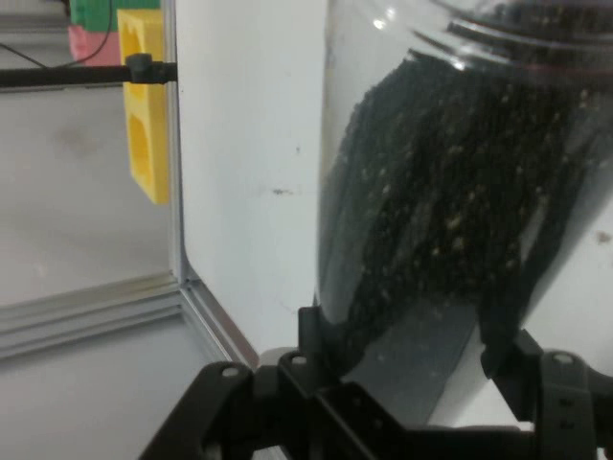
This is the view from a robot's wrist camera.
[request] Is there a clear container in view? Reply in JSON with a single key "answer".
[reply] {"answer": "yes"}
[request] Can you tell me which is farther away, the yellow block at x=145, y=115 or point x=21, y=148? Reply in plain English.
[reply] I think point x=21, y=148.
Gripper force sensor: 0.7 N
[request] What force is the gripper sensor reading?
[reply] 0.7 N
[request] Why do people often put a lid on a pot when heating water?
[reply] A lid keeps the heat in, so the water boils sooner.
[request] Distance of point x=294, y=329 from the lens? Reply in plain English.
[reply] Estimated at 22.3 inches.
[request] camera to point x=572, y=390 distance pls
Reply in plain English.
[reply] Maybe 4.6 inches.
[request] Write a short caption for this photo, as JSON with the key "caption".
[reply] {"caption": "A clear container with dark, grainy contents by a black gripper"}
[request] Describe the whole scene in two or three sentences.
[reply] A clear container partly filled with dark, grainy material is by the black fingers of a gripper, over a white surface with a few small marks. Off to one side are metal rails, a black rod and some colourful pieces, including a yellow one with holes in it.
